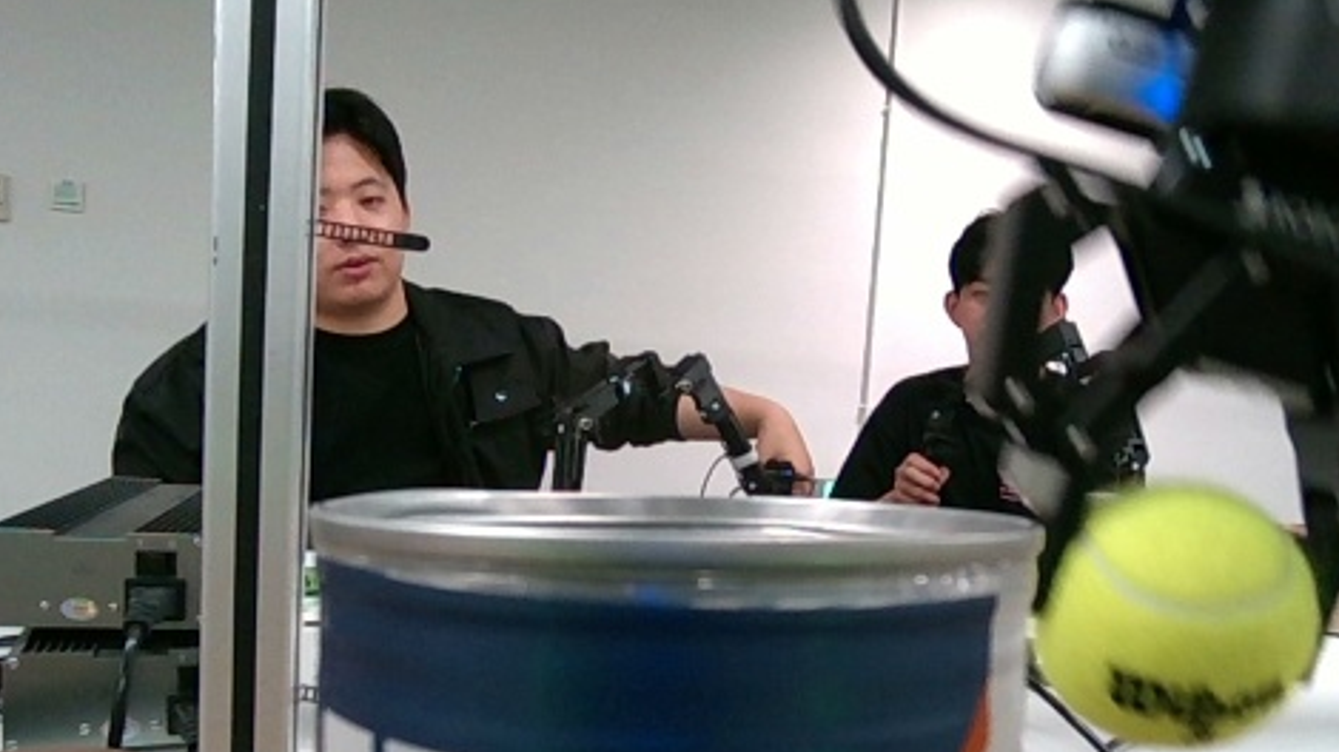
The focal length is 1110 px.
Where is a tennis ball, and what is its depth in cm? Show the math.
Position in the image: (1180, 622)
Edge pixels: (1179, 485), (1179, 742)
Span in the image = 742 - 485 = 257 px
Actual span ~ 5.5 cm
Depth = focal length * actual span / span in the image = 1110 * 5.5 / 257 = 23.8 cm
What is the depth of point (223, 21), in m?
0.48
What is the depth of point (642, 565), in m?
0.09
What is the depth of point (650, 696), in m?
0.09
